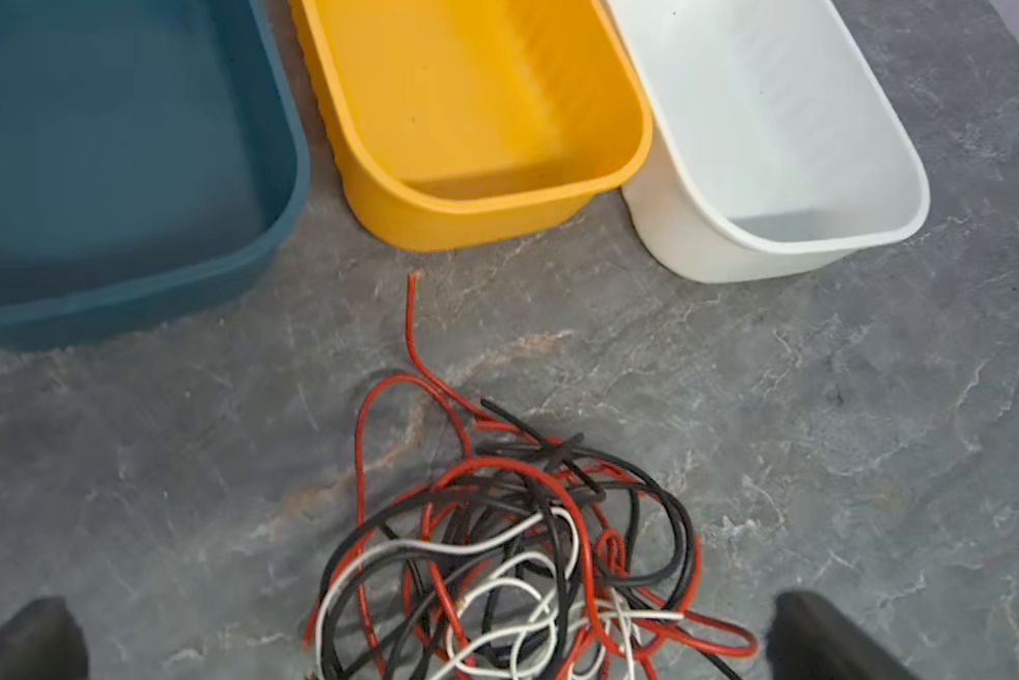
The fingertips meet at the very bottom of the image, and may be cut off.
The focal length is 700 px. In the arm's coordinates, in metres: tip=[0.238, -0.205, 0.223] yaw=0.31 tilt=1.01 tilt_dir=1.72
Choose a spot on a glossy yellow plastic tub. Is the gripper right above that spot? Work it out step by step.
Glossy yellow plastic tub: at (476, 86)
Spot straight below the gripper: (274, 669)
Gap right in the image ≈ 0.095 m
Gap up in the image ≈ 0.284 m
Image right, in the arm's axes = (cos(yaw), sin(yaw)) = (cos(0.31), sin(0.31)) = (0.952, 0.305)
Image up, in the arm's axes = (-sin(yaw), cos(yaw)) = (-0.305, 0.952)
Move = gap right * image right + gap up * image up = 0.095 * (0.952, 0.305) + 0.284 * (-0.305, 0.952) = (0.004, 0.299) m
Target = tip + move = (0.238, -0.205) + (0.004, 0.299) = (0.242, 0.094) m
Distance to move = sqrt(0.004^2 + 0.299^2) = 0.299 m
Lined up (within 0.02 m)? 0.299 >= 0.02, so no
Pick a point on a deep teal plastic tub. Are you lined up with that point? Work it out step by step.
Deep teal plastic tub: at (71, 129)
Spot straight below the gripper: (274, 669)
Gap right in the image ≈ -0.119 m
Gap up in the image ≈ 0.220 m
Image right, in the arm's axes = (cos(yaw), sin(yaw)) = (cos(0.31), sin(0.31)) = (0.952, 0.305)
Image up, in the arm's axes = (-sin(yaw), cos(yaw)) = (-0.305, 0.952)
Move = gap right * image right + gap up * image up = -0.119 * (0.952, 0.305) + 0.220 * (-0.305, 0.952) = (-0.180, 0.173) m
Target = tip + move = (0.238, -0.205) + (-0.180, 0.173) = (0.058, -0.032) m
Distance to move = sqrt((-0.180)^2 + 0.173^2) = 0.250 m
Lined up (within 0.02 m)? 0.250 >= 0.02, so no
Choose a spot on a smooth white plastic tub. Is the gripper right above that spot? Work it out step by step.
Smooth white plastic tub: at (778, 180)
Spot straight below the gripper: (274, 669)
Gap right in the image ≈ 0.301 m
Gap up in the image ≈ 0.254 m
Image right, in the arm's axes = (cos(yaw), sin(yaw)) = (cos(0.31), sin(0.31)) = (0.952, 0.305)
Image up, in the arm's axes = (-sin(yaw), cos(yaw)) = (-0.305, 0.952)
Move = gap right * image right + gap up * image up = 0.301 * (0.952, 0.305) + 0.254 * (-0.305, 0.952) = (0.209, 0.334) m
Target = tip + move = (0.238, -0.205) + (0.209, 0.334) = (0.447, 0.129) m
Distance to move = sqrt(0.209^2 + 0.334^2) = 0.394 m
Lined up (within 0.02 m)? 0.394 >= 0.02, so no
